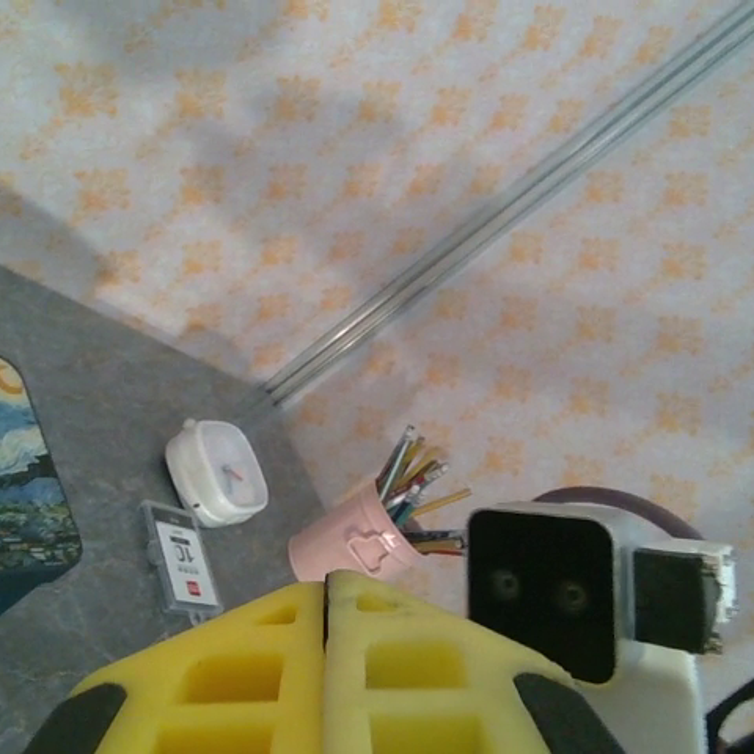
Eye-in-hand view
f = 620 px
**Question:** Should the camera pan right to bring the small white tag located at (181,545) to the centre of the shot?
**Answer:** no

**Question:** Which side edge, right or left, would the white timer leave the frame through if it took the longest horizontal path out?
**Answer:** right

